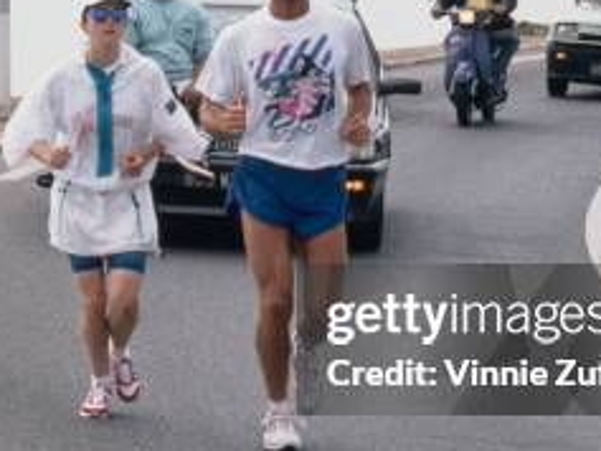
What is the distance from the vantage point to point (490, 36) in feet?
79.4

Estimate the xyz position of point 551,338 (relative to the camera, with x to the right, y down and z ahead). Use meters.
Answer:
(1.39, 0.62, 12.98)

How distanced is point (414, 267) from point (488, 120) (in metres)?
10.1

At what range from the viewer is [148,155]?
10115mm

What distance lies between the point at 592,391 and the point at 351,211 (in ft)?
13.0

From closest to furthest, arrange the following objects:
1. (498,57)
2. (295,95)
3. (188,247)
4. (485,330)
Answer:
(295,95)
(485,330)
(188,247)
(498,57)

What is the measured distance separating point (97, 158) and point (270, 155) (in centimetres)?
102

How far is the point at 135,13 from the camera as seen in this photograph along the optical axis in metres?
15.4

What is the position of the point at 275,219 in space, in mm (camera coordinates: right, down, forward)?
(-104, -26, 9514)

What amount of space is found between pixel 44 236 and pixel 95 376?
5.49 metres

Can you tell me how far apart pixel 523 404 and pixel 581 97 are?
18.2 meters

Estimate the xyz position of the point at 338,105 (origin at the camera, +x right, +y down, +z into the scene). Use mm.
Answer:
(154, -488, 9432)

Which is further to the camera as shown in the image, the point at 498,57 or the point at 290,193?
the point at 498,57

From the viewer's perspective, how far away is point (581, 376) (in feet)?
38.4

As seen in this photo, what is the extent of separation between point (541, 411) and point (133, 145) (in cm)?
228

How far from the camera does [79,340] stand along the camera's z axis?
39.4 ft

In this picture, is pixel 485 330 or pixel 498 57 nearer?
pixel 485 330

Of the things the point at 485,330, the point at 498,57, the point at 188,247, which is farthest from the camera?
the point at 498,57

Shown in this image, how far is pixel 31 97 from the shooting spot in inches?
401

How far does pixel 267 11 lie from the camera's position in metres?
9.51

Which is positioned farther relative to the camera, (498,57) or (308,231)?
(498,57)

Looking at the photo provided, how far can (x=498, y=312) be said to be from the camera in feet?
44.8

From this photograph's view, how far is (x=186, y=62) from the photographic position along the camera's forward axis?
15.3 metres
